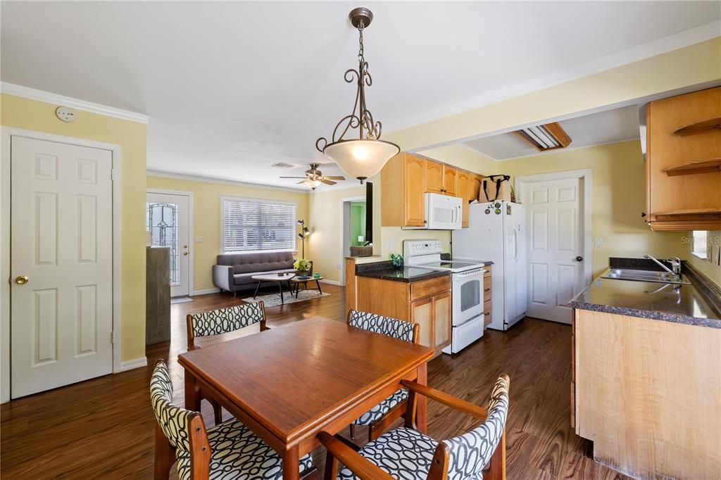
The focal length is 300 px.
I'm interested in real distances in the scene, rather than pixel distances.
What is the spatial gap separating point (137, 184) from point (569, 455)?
392 centimetres

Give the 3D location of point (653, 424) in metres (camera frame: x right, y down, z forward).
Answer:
(1.50, 0.95, 1.56)

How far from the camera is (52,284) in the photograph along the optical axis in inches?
97.7

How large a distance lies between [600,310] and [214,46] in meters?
2.72

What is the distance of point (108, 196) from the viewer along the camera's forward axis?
271cm

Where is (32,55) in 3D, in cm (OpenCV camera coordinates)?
(-209, -118, 194)

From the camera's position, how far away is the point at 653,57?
5.87 ft

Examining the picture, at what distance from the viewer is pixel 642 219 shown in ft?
11.6

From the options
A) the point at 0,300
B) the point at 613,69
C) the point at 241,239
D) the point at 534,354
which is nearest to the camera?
the point at 613,69

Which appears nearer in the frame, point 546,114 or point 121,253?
point 546,114

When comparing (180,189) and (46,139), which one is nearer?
(46,139)

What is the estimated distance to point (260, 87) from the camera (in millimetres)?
2367

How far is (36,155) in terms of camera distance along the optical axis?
95.0 inches

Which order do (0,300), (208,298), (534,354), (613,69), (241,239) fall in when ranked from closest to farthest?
(613,69) < (0,300) < (534,354) < (208,298) < (241,239)

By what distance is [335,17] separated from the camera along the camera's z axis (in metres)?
1.57

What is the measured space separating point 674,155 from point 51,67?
158 inches

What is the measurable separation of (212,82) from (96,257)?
6.03 ft

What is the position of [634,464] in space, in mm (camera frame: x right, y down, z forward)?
(1441, 1182, 1602)

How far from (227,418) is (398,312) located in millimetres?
1553

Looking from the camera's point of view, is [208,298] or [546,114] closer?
[546,114]

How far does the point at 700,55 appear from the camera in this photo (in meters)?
1.67

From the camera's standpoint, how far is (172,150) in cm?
419

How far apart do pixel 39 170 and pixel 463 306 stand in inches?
157
